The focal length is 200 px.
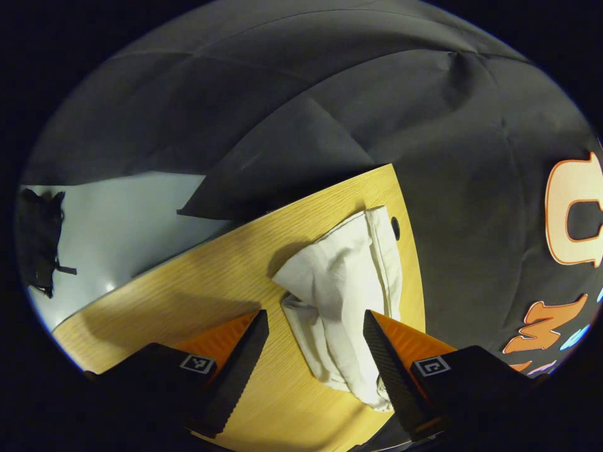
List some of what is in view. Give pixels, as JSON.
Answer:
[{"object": "pale floor", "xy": [122, 219]}, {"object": "table", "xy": [191, 295]}, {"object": "trousers", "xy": [342, 295]}]

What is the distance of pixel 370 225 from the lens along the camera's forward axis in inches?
10.62

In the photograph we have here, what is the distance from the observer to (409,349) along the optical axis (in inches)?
3.07

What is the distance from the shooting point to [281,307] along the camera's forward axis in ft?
0.563

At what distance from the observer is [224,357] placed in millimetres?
75

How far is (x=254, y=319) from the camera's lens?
0.408 feet

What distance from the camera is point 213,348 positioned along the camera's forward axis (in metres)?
0.082

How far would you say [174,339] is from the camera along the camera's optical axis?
0.100 metres

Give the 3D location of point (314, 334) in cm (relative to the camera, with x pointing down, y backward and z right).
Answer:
(11.8, -16.5, 1.0)

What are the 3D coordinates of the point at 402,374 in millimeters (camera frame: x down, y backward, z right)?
(77, -58, 44)

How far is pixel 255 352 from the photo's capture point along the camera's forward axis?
10.5cm
